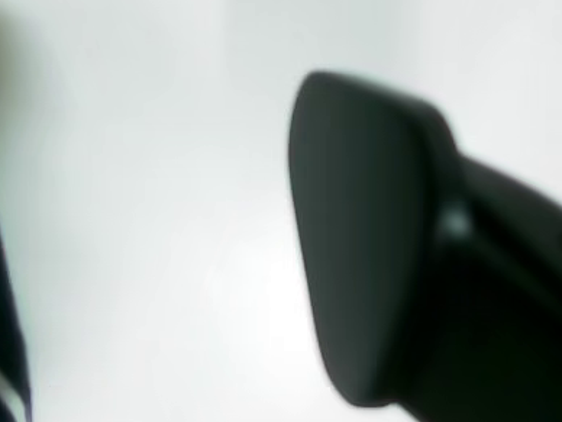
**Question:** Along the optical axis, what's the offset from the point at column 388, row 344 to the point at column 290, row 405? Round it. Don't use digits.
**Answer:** eleven centimetres

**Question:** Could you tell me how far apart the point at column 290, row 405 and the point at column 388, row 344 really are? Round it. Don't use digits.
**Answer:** eleven centimetres

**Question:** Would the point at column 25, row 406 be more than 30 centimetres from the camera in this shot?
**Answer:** no

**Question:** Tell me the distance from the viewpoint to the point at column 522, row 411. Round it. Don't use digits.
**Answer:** eight centimetres

